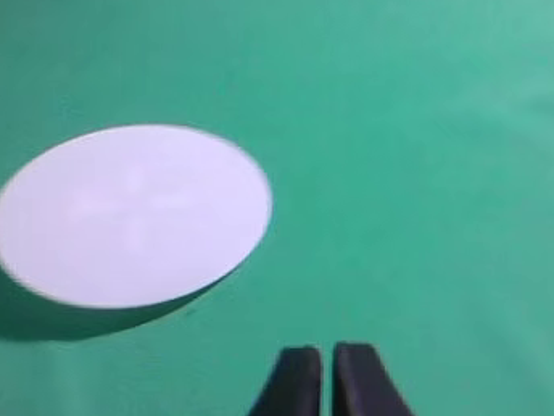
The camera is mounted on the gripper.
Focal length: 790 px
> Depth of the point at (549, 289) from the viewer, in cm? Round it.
30 cm
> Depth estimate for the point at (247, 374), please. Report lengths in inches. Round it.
11 in
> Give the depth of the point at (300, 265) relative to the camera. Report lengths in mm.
324 mm
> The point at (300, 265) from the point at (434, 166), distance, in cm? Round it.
8 cm
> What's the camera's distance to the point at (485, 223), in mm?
327 mm
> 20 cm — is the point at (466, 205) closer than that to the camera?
No
